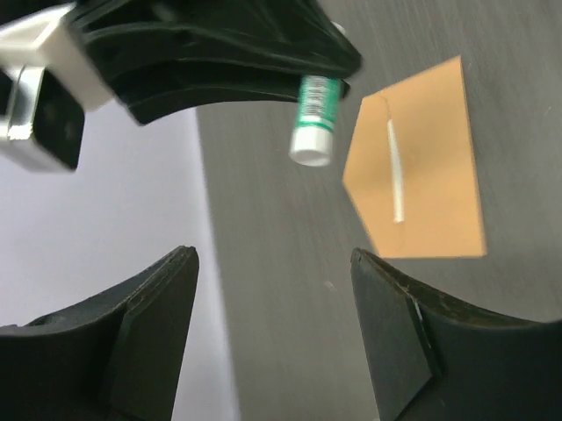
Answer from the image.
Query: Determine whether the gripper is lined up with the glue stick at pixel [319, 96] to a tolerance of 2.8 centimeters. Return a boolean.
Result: False
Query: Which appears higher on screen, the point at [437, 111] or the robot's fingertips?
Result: The point at [437, 111]
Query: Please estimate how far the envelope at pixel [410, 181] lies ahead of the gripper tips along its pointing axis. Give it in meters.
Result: 0.207
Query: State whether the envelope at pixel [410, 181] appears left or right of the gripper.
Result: right
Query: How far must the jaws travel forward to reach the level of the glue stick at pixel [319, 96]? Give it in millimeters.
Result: 59
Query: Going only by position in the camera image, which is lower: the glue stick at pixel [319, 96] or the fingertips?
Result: The fingertips
